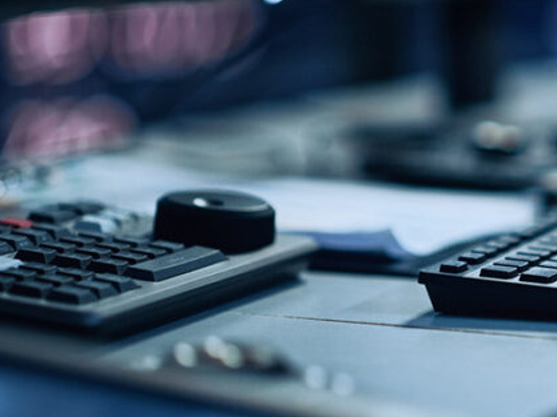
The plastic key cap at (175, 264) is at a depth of 0.92 metres.
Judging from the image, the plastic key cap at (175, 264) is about 0.05 metres long.
